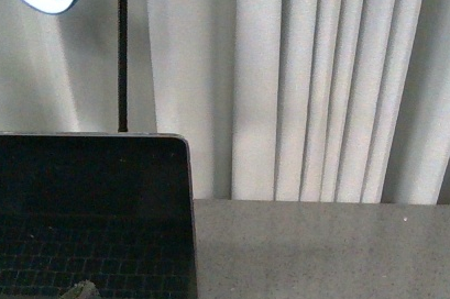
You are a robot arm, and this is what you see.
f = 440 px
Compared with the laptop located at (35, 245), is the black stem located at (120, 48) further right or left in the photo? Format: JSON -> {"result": "right"}
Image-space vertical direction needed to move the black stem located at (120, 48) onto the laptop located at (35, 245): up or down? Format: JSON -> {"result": "down"}
